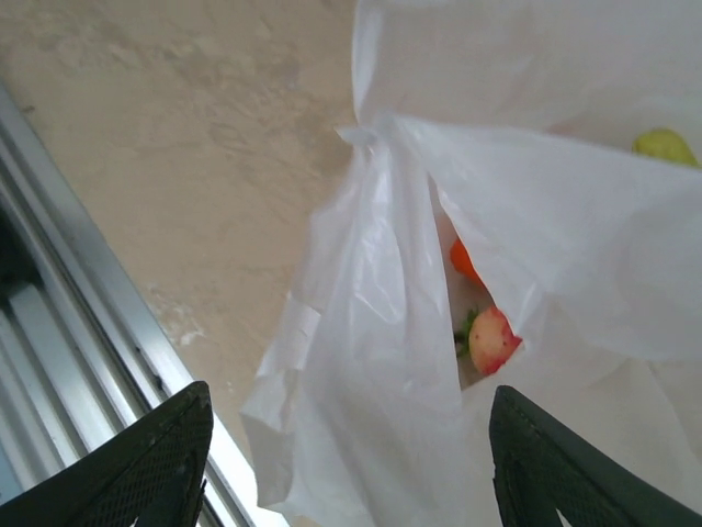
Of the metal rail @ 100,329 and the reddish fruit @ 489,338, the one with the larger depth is the metal rail.
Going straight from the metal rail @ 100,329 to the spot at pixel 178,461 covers 0.299 m.
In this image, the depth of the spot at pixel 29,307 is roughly 0.345 m.
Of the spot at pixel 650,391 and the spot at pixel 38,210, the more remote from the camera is the spot at pixel 38,210.
